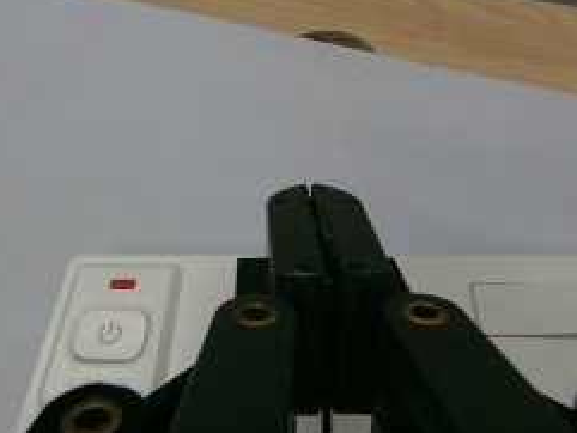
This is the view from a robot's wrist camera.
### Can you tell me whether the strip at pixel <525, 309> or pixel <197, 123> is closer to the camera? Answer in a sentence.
The strip at pixel <525, 309> is closest.

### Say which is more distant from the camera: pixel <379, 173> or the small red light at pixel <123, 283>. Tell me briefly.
pixel <379, 173>

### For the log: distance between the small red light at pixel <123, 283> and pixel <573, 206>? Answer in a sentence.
My estimate is 14.3 centimetres.

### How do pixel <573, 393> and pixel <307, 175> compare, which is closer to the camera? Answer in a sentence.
Pixel <573, 393> sits closer.

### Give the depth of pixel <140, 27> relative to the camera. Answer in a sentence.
It's 24.9 centimetres away.

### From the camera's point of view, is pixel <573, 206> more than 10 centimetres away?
yes

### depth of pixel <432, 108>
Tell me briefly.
Somewhere near 20.5 centimetres.

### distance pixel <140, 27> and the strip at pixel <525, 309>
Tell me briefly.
Straight line: 21.2 centimetres.

